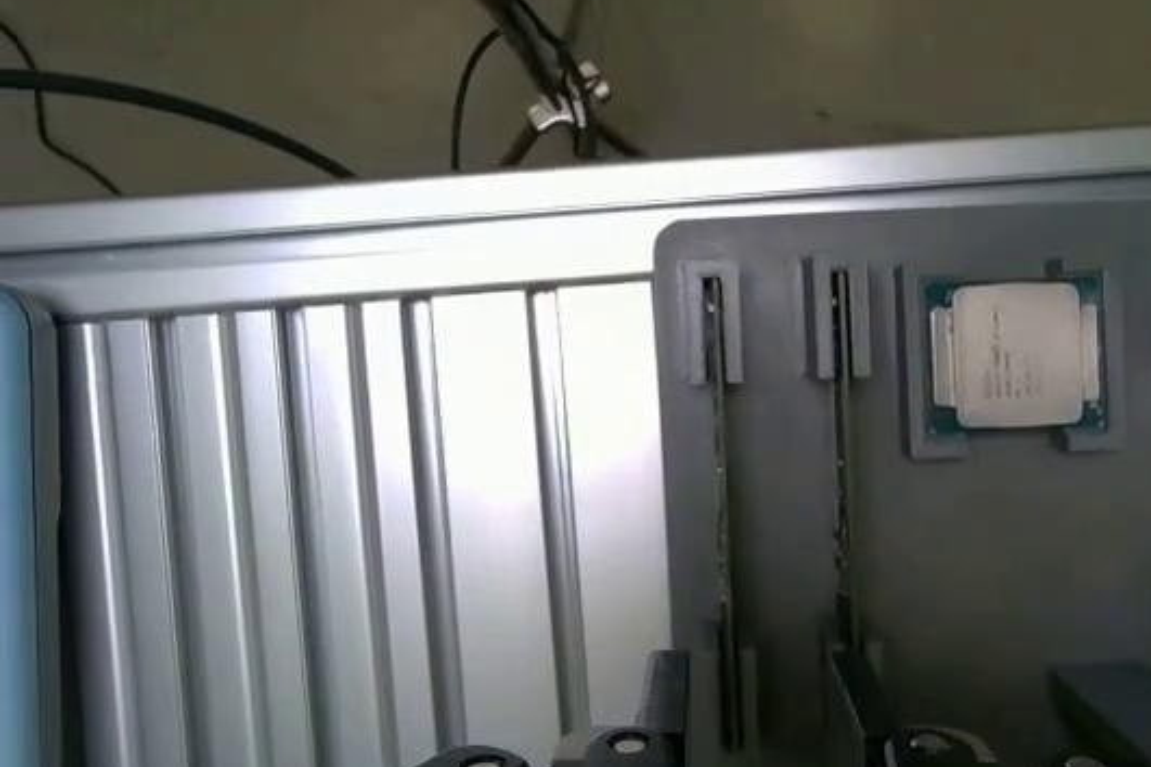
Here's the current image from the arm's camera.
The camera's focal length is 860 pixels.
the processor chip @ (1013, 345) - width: 5.0 cm
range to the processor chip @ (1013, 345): 24.8 cm
